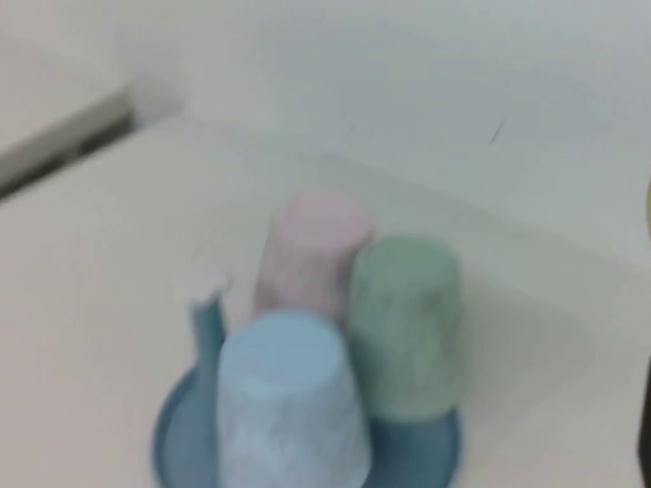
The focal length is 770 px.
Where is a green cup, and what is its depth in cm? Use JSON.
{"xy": [405, 283], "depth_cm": 39.9}
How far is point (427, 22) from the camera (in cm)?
61.9
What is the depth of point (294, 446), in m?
0.37
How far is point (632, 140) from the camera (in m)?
0.59
